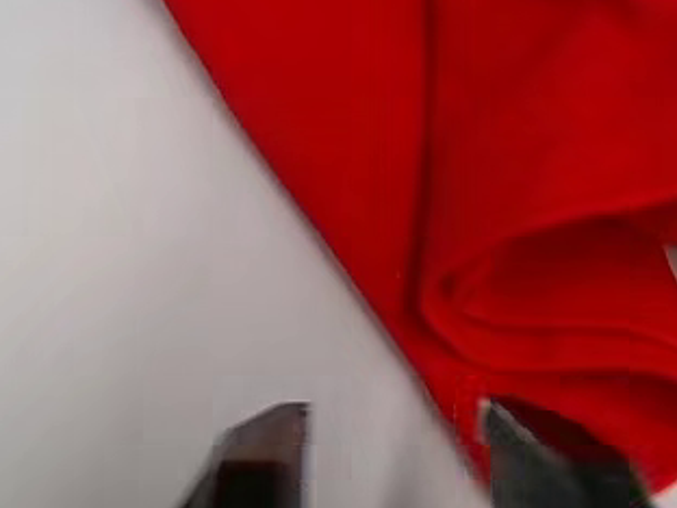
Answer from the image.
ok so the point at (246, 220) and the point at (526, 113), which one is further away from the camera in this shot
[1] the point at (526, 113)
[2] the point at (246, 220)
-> [2] the point at (246, 220)
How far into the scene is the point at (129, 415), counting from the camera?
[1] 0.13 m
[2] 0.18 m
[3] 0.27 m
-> [1] 0.13 m
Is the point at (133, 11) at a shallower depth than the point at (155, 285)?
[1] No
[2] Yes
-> [1] No
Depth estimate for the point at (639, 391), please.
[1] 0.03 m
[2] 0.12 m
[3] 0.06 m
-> [2] 0.12 m
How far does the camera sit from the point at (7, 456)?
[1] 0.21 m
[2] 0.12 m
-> [2] 0.12 m
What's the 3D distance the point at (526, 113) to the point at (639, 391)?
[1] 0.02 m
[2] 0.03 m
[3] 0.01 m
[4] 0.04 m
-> [4] 0.04 m
